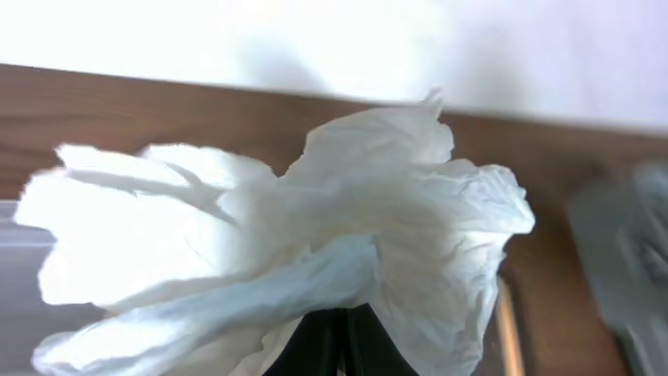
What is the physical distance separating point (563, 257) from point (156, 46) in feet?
1.890

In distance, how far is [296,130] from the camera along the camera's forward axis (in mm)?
455

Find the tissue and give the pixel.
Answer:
[304, 235]

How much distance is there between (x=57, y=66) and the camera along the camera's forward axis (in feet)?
1.393

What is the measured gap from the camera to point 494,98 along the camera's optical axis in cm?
47.7

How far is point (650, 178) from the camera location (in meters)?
0.394

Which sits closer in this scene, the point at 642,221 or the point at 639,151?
the point at 642,221

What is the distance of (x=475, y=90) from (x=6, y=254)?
1.800 feet

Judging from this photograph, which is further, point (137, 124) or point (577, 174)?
point (577, 174)

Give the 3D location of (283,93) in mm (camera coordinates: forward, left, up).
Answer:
(475, 75, 133)

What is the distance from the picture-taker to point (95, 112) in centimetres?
41.5

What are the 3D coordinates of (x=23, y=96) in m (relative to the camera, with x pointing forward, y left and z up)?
(0.407, 0.380, 0.112)

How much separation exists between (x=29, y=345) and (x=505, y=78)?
1.919 ft

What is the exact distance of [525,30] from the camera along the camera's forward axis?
0.378 metres

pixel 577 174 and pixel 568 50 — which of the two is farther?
pixel 577 174

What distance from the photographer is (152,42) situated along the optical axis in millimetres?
393

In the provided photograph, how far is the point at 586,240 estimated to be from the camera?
445 millimetres

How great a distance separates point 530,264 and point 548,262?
0.090 feet
